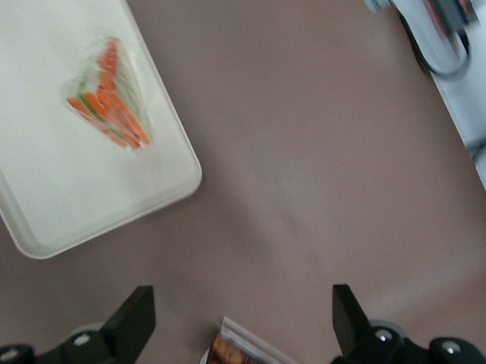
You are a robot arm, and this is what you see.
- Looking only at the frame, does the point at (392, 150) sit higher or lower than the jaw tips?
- Higher
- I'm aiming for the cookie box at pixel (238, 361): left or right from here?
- Left
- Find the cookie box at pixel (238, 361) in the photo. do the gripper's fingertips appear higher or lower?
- Higher
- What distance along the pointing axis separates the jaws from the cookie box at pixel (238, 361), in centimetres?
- About 25 centimetres
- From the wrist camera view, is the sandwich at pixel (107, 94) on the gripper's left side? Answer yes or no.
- Yes
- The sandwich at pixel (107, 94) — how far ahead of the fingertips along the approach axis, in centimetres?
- About 21 centimetres
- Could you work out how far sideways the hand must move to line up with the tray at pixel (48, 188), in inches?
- Left: 11 inches
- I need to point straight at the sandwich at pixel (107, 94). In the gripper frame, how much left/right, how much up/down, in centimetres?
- Left: 17 centimetres / up: 12 centimetres
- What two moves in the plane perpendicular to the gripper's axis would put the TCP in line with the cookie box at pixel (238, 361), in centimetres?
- Left: 3 centimetres / down: 23 centimetres
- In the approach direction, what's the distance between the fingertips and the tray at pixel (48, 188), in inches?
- About 11 inches
